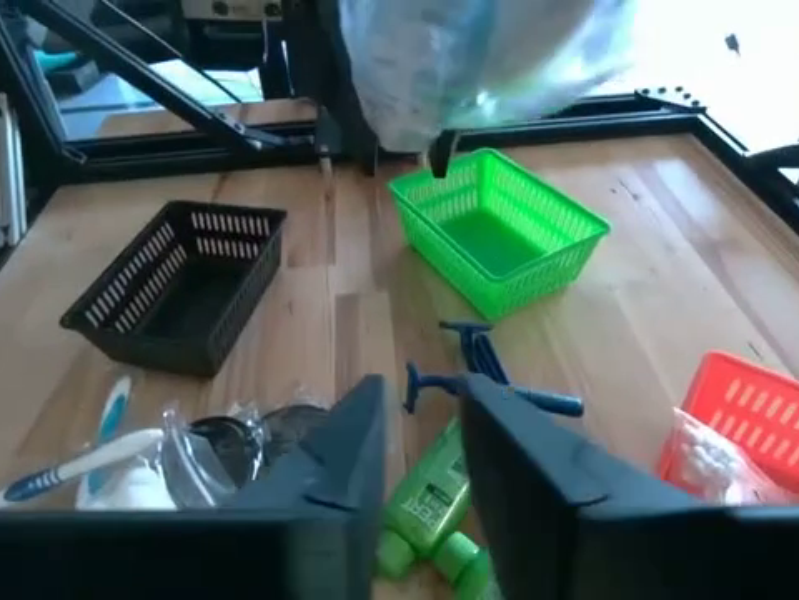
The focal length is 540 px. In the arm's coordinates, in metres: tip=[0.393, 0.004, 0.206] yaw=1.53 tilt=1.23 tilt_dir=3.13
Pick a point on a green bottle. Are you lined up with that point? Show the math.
Green bottle: at (425, 510)
Going straight down, the gripper lands: below the picture
Gap right in the picture ≈ -0.002 m
Gap up in the picture ≈ 0.071 m
Picture right, in the arm's axes = (cos(yaw), sin(yaw)) = (cos(1.53), sin(1.53)) = (0.041, 0.999)
Picture up, in the arm's axes = (-sin(yaw), cos(yaw)) = (-0.999, 0.041)
Move = gap right × picture right + gap up × picture up = -0.002 × (0.041, 0.999) + 0.071 × (-0.999, 0.041) = (-0.071, 0.001) m
Goal = tip + move = (0.393, 0.004) + (-0.071, 0.001) = (0.322, 0.005) m
Distance to move = √((-0.071)² + 0.001²) = 0.071 m
Lined up (within 0.02 m)? 0.071 ≥ 0.02, so no
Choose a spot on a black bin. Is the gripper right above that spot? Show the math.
Black bin: at (162, 314)
Going straight down, the gripper lands: below the picture
Gap right in the picture ≈ -0.205 m
Gap up in the picture ≈ 0.252 m
Picture right, in the arm's axes = (cos(yaw), sin(yaw)) = (cos(1.53), sin(1.53)) = (0.041, 0.999)
Picture up, in the arm's axes = (-sin(yaw), cos(yaw)) = (-0.999, 0.041)
Move = gap right × picture right + gap up × picture up = -0.205 × (0.041, 0.999) + 0.252 × (-0.999, 0.041) = (-0.260, -0.194) m
Goal = tip + move = (0.393, 0.004) + (-0.260, -0.194) = (0.133, -0.190) m
Distance to move = √((-0.260)² + (-0.194)²) = 0.324 m
Lined up (within 0.02 m)? 0.324 ≥ 0.02, so no
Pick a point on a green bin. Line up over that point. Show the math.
Green bin: at (506, 235)
Going straight down, the gripper lands: below the picture
Gap right in the picture ≈ 0.086 m
Gap up in the picture ≈ 0.332 m
Picture right, in the arm's axes = (cos(yaw), sin(yaw)) = (cos(1.53), sin(1.53)) = (0.041, 0.999)
Picture up, in the arm's axes = (-sin(yaw), cos(yaw)) = (-0.999, 0.041)
Move = gap right × picture right + gap up × picture up = 0.086 × (0.041, 0.999) + 0.332 × (-0.999, 0.041) = (-0.328, 0.100) m
Goal = tip + move = (0.393, 0.004) + (-0.328, 0.100) = (0.065, 0.104) m
Distance to move = √((-0.328)² + 0.100²) = 0.343 m
Lined up before the move (within 0.02 m)? 0.343 ≥ 0.02, so no
